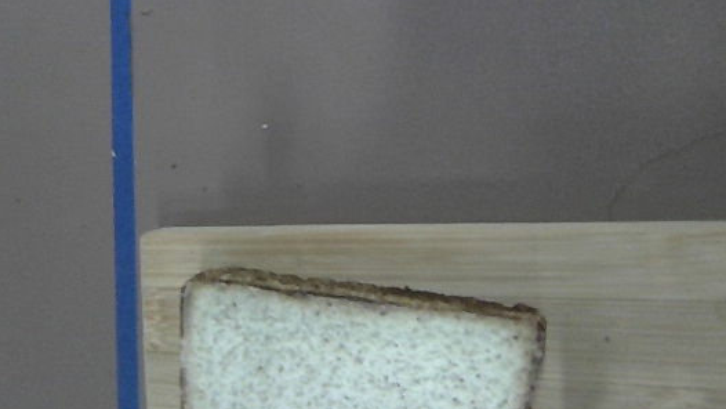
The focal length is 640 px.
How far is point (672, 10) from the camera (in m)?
0.183
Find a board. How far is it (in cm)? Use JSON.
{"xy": [656, 379], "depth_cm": 16.8}
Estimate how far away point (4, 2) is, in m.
0.270
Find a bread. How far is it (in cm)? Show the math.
Location: (312, 375)
Edges: (182, 370), (537, 370)
Apparent size = 537 - 182 = 355 px
Physical size ≈ 10.5 cm
Depth = focal length × physical size / apparent size = 640 × 10.5 / 355 = 18.9 cm
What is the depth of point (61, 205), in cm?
26.0
